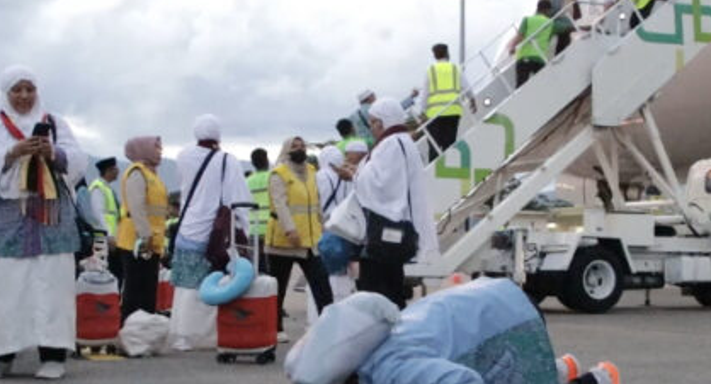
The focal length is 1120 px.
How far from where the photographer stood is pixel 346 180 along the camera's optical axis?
9.91 meters

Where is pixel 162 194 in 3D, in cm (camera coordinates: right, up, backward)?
(-143, -2, -840)

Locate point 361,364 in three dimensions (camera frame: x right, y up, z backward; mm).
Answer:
(20, -580, -3760)

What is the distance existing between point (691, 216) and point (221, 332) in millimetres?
7583

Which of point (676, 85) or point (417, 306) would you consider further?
point (676, 85)

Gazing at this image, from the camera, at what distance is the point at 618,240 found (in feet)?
40.6

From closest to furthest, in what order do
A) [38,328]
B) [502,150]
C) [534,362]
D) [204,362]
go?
[534,362]
[38,328]
[204,362]
[502,150]

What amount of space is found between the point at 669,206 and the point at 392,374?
11.1 m

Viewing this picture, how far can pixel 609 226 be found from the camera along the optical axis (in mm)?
12310

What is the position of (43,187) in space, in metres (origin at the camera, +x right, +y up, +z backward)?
(-1.69, 0.02, -6.16)

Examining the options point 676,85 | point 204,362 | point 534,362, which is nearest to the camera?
point 534,362

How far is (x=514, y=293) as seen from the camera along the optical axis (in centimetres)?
409

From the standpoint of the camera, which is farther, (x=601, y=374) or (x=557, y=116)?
(x=557, y=116)

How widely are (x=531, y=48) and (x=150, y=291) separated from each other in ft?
18.6

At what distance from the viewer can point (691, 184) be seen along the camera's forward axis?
580 inches

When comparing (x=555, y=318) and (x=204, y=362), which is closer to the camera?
(x=204, y=362)

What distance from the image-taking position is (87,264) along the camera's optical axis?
7499 mm

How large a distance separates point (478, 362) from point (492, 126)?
755 centimetres

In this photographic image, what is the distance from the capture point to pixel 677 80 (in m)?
16.9

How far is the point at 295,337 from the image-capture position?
944cm

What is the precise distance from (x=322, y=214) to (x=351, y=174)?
1.61 feet

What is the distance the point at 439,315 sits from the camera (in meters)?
3.89

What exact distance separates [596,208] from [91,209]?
260 inches
